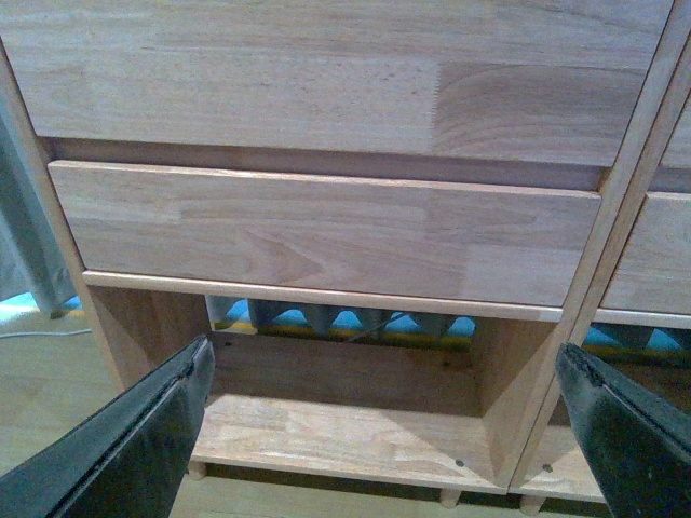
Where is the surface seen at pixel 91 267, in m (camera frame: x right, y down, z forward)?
(-0.301, 0.002, 0.507)

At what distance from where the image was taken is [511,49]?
0.336 metres

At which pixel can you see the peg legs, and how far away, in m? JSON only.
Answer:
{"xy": [449, 499], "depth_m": 0.715}

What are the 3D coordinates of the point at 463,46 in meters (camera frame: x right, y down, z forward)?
(0.094, -0.173, 0.339)

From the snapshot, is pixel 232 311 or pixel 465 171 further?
pixel 232 311

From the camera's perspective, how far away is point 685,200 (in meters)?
0.396

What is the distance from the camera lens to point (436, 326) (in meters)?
0.947

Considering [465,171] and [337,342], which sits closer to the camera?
[465,171]

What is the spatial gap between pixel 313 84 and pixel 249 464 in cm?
59.5

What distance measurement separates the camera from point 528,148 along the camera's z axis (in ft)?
1.242

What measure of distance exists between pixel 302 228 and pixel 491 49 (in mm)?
233

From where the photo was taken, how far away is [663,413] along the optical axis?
75 mm

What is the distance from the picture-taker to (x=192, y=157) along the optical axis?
42.5 centimetres

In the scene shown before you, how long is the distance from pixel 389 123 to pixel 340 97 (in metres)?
0.048

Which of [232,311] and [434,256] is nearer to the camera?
[434,256]

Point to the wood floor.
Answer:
(44, 378)

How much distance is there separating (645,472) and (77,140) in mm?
505

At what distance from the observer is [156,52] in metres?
0.367

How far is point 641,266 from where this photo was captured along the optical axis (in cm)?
43.7
